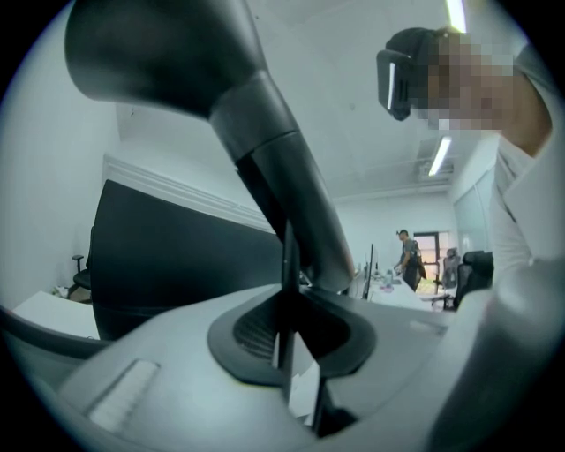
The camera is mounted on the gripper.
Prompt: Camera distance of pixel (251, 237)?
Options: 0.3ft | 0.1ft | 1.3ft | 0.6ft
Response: 1.3ft

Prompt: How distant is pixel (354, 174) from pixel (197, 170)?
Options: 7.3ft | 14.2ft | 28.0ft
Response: 14.2ft

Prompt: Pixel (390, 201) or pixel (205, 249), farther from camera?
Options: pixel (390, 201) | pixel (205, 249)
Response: pixel (390, 201)

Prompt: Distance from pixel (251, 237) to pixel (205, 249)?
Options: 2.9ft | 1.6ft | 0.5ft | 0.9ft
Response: 0.5ft

